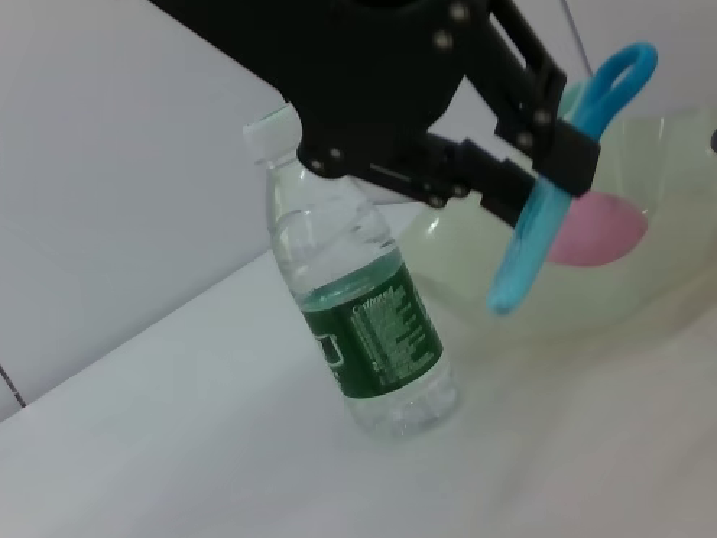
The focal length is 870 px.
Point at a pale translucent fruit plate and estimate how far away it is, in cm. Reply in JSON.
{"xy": [657, 162], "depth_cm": 54.9}
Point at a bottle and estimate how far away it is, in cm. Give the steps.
Position in the image: (336, 252)
Edge pixels: (269, 116), (423, 429)
Span in pixels = √((423 - 269)² + (429 - 116)²) = 349 px
Actual span ≈ 17.7 cm
Depth = focal length · actual span / span in pixels = 870 · 17.7 / 349 = 44.1 cm
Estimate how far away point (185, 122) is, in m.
0.907
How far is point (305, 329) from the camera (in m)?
0.679
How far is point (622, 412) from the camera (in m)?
0.388
